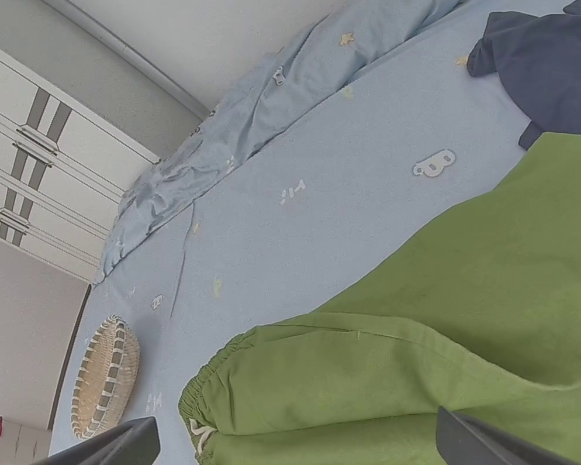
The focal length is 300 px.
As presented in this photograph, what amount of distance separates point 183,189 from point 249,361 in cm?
63.7

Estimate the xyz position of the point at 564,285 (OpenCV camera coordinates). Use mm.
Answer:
(174, 28, 149)

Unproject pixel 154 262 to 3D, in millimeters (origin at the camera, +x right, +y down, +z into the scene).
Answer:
(-374, 76, 785)

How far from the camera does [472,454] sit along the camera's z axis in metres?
0.059

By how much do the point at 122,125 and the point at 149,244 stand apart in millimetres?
709

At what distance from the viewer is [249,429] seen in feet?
0.809

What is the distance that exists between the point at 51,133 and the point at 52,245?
101.4 cm

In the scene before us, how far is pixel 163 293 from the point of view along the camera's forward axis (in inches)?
25.09

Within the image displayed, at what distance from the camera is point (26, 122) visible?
3.674 ft

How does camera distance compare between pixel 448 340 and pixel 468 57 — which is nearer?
pixel 448 340

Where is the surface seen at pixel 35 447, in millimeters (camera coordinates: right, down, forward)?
(-2448, 1945, 1878)

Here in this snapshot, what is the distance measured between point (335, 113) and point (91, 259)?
2.123m

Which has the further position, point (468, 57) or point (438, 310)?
point (468, 57)

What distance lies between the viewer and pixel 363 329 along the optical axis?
223mm

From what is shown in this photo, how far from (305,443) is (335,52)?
64.3cm

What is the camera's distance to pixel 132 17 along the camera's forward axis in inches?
50.33

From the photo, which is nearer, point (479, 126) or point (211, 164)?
point (479, 126)

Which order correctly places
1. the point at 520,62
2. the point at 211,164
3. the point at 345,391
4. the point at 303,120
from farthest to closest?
the point at 211,164, the point at 303,120, the point at 520,62, the point at 345,391

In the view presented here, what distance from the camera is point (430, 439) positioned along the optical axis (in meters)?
0.175

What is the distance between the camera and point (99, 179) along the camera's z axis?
1.428 meters

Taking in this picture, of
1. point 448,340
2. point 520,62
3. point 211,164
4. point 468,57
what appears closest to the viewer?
point 448,340

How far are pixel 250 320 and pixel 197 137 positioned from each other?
840mm

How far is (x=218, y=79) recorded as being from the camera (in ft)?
5.175
